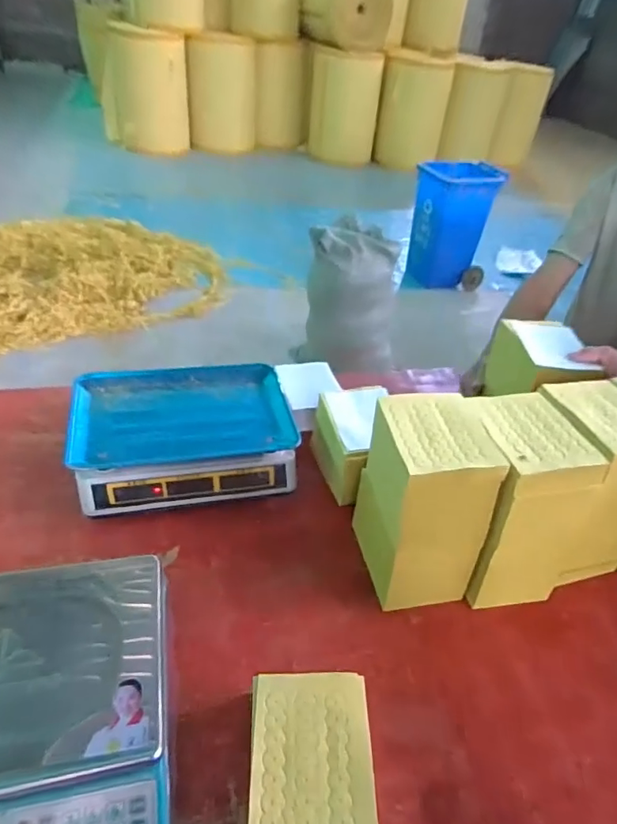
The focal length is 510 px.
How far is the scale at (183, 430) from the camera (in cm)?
82.2
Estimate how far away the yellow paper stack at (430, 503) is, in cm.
69.0
